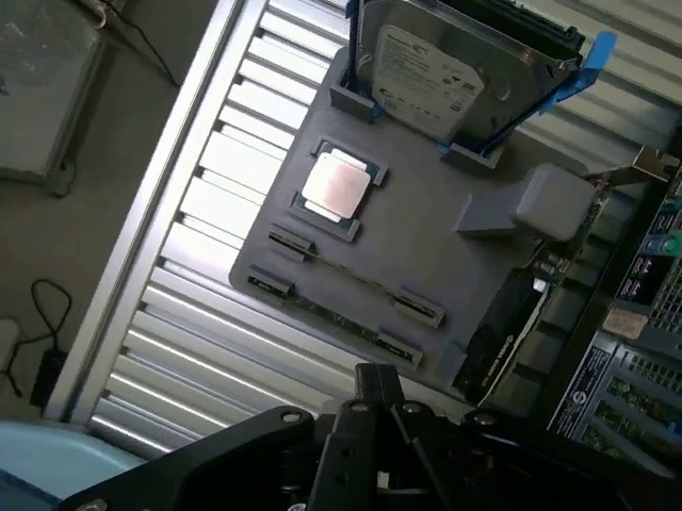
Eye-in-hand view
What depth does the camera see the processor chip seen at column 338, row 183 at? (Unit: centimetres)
Approx. 31.2cm.
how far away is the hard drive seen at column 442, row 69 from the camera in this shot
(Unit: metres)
Approx. 0.217m.
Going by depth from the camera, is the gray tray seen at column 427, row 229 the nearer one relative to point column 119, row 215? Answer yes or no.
Yes.
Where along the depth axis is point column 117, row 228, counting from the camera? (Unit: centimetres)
Approx. 120.6cm.
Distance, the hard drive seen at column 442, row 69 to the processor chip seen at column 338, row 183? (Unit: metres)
Approx. 0.117m.
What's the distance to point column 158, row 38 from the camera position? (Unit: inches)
Approx. 46.3in.
